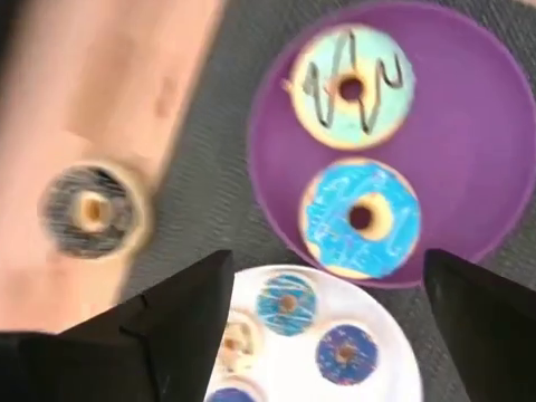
- Quick one: is the dark blue sprinkled donut at (346, 351) under 100mm wide? (Y/N)
- Y
- What's the minimum gripper opening that fits around the blue-iced donut at (287, 296) in millimeters?
- 44mm, roughly.
- depth from camera for the purple plate at (463, 145)
I need it in millimeters.
- About 258mm.
